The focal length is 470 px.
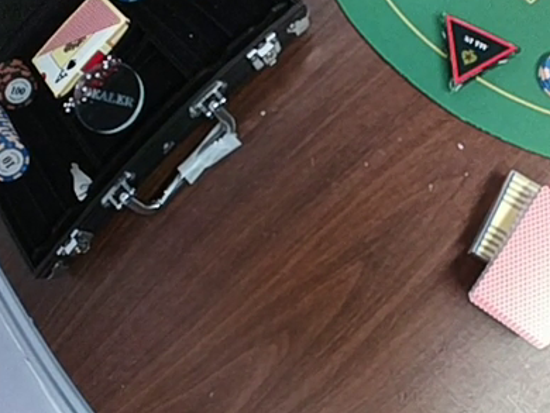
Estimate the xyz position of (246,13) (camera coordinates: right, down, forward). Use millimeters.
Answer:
(-25, -154, 358)

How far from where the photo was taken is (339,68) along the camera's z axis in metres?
0.362

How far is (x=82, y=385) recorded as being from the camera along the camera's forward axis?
14.54 inches

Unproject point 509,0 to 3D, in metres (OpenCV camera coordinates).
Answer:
(0.188, -0.178, 0.338)

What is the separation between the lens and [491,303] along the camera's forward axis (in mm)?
275

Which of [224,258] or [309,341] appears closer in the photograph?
[309,341]

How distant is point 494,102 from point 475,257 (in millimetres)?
120

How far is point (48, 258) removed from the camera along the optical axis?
34.7 cm

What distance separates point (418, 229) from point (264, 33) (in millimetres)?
181

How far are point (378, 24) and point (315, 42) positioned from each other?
5.3 centimetres

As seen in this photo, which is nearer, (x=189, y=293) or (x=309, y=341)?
(x=309, y=341)

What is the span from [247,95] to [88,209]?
0.499ft

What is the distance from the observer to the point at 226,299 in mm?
352

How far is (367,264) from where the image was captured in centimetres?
33.2

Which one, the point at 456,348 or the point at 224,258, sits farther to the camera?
the point at 224,258

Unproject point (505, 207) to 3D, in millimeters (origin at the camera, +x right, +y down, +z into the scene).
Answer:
(156, -2, 296)

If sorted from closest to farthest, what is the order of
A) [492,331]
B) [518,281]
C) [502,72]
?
1. [518,281]
2. [492,331]
3. [502,72]

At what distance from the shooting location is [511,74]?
328mm

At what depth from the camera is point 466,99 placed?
33.3 centimetres

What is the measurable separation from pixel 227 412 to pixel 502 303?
21.7 centimetres

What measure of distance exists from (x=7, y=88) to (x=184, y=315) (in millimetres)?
272

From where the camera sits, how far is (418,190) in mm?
332

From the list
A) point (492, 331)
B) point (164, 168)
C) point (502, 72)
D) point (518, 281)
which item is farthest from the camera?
point (164, 168)
